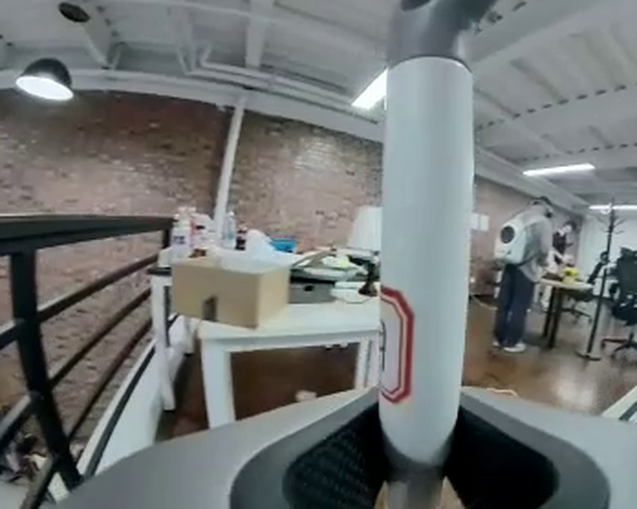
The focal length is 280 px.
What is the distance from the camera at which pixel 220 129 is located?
11.170 ft

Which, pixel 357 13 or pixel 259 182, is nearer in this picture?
pixel 357 13

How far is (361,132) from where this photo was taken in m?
3.808

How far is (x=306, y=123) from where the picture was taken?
3649 mm

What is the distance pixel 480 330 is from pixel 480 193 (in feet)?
9.331

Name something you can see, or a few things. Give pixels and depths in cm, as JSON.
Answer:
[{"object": "long white broom handle", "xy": [420, 253], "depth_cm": 6.3}]

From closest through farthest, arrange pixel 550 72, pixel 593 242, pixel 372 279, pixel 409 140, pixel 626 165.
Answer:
1. pixel 409 140
2. pixel 372 279
3. pixel 550 72
4. pixel 626 165
5. pixel 593 242

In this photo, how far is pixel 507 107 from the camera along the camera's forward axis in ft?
9.532

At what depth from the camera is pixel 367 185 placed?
3949 mm

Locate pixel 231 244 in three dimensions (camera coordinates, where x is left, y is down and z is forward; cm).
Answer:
(46.2, -5.3, 152.0)

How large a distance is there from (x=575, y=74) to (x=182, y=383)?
4408 mm

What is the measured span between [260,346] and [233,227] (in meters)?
0.972

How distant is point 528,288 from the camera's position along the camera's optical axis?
2.190 metres

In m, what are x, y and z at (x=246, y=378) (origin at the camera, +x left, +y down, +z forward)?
(0.516, 0.819, 1.848)

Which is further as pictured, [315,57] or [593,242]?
[593,242]

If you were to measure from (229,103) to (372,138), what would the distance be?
1983mm

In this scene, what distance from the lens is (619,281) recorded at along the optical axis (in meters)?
1.887

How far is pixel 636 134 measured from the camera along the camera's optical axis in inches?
81.36
